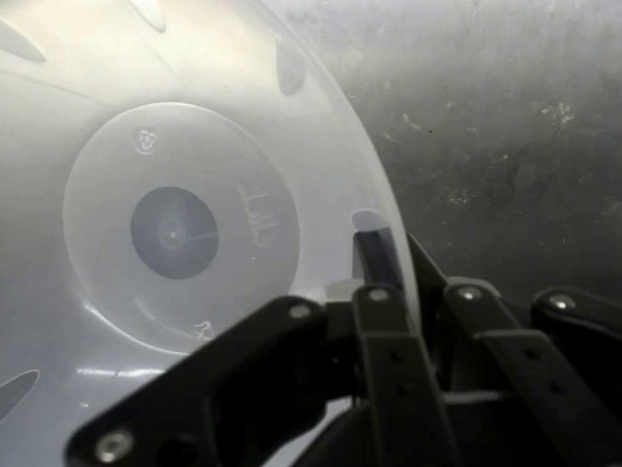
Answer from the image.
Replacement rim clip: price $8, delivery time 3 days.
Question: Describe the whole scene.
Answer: A round, translucent plastic item that looks like a bowl fills the left side of the view, with a dark circle at its centre and oval shapes around its sides. Black gripper parts with metal screws reach in from the bottom and meet its rim. Behind it is a scuffed grey surface that looks like metal.

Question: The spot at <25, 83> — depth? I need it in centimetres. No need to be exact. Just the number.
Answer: 20

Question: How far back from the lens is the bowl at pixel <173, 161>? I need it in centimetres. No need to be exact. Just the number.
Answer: 23

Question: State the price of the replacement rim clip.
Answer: The replacement rim clip costs $8.

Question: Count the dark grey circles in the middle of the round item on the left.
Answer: One dark grey circle.

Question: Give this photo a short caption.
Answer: Gripper at the rim of a translucent plastic bowl

